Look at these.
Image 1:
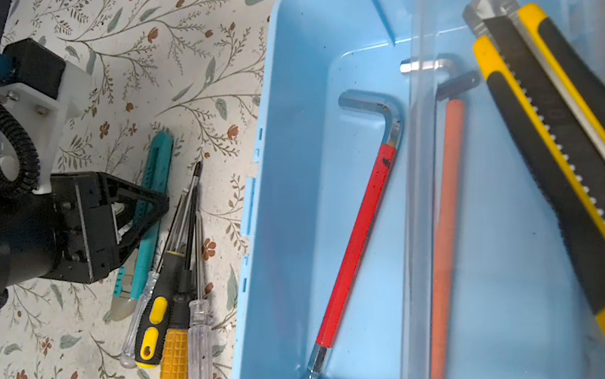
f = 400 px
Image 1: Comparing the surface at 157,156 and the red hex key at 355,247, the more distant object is the surface at 157,156.
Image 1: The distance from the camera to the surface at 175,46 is 0.41 metres.
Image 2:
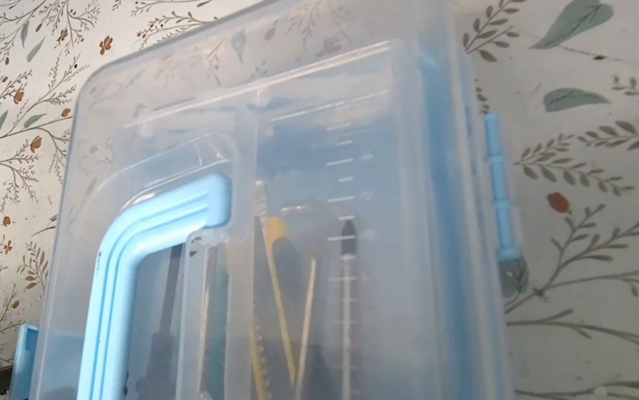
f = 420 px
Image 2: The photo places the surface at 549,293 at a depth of 0.22 metres.
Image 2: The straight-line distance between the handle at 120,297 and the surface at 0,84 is 0.42 metres.
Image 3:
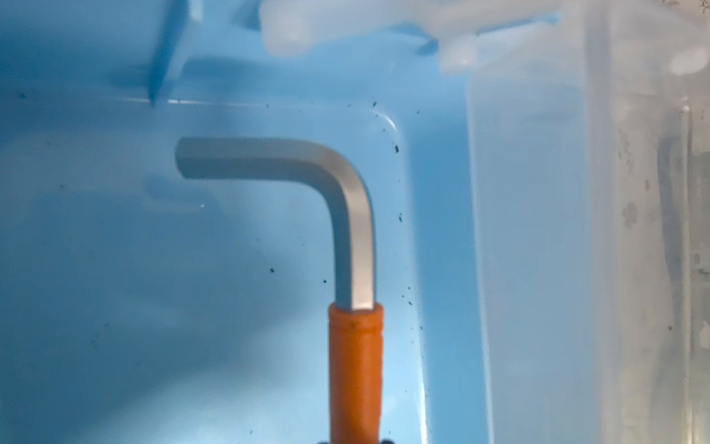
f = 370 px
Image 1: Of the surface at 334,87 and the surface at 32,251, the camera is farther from the surface at 334,87.
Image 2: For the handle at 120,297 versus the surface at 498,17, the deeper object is the surface at 498,17.
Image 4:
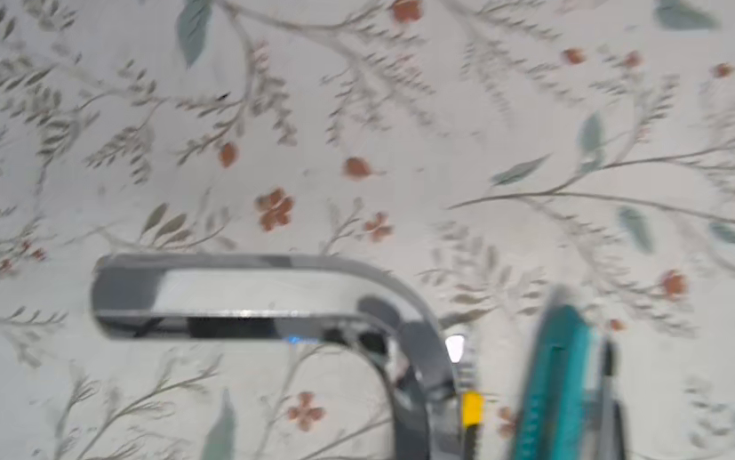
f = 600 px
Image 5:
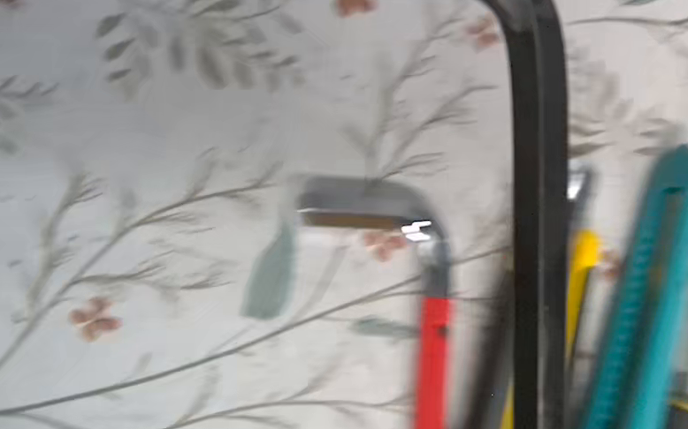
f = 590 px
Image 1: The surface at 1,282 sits 0.24 metres from the camera.
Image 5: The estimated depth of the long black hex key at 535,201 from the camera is 0.08 metres.
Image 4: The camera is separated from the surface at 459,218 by 0.26 metres.
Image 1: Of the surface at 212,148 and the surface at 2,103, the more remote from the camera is the surface at 212,148.
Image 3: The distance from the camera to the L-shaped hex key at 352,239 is 0.07 metres.
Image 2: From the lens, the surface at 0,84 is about 0.40 metres away.
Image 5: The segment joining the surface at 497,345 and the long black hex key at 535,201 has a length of 0.13 metres.
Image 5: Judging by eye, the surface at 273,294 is 0.21 metres from the camera.
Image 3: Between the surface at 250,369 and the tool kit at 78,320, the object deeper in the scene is the surface at 250,369.
